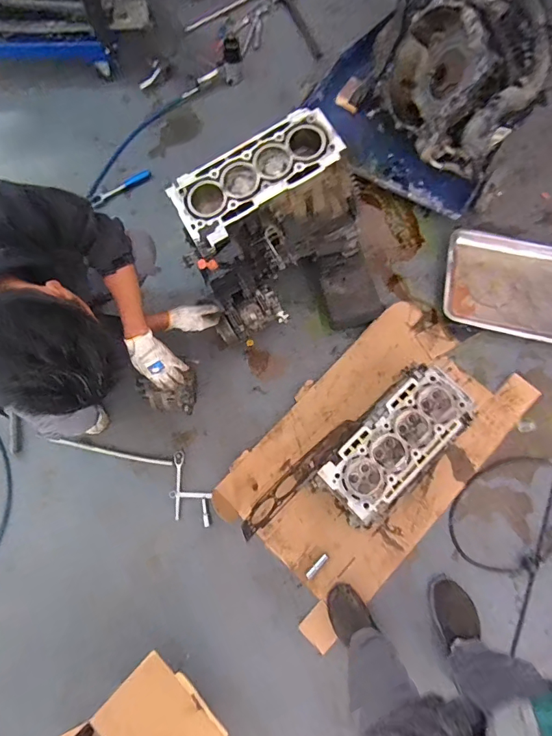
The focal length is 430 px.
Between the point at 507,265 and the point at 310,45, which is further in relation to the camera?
the point at 310,45

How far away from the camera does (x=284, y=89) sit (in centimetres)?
186.1

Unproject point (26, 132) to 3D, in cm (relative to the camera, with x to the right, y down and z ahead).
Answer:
(-101.6, -96.3, 175.6)

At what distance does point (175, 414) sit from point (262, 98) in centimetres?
137.8

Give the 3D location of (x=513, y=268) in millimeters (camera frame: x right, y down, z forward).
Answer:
(837, -351, 1518)

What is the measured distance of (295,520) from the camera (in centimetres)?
124.8

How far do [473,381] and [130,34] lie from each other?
178.1cm

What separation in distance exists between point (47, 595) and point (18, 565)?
0.130 m

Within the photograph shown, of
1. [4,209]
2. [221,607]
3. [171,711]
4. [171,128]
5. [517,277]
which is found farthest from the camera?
[171,128]

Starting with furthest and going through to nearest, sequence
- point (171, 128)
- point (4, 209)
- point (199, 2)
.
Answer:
point (199, 2) > point (171, 128) > point (4, 209)

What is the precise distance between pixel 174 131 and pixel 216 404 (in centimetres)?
109.3

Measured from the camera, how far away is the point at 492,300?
1522mm

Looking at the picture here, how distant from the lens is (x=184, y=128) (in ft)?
5.484

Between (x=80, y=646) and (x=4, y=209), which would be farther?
(x=80, y=646)

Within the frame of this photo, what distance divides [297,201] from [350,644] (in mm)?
1215

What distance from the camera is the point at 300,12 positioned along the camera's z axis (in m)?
1.972

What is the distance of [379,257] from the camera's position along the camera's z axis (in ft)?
4.909

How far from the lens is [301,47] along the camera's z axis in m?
1.853

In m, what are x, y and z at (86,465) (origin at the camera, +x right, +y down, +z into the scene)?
(-0.599, 0.309, 1.363)

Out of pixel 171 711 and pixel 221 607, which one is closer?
pixel 171 711

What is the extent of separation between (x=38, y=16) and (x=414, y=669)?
2470mm

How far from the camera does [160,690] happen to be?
100.3 cm

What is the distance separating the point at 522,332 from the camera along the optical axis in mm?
1391
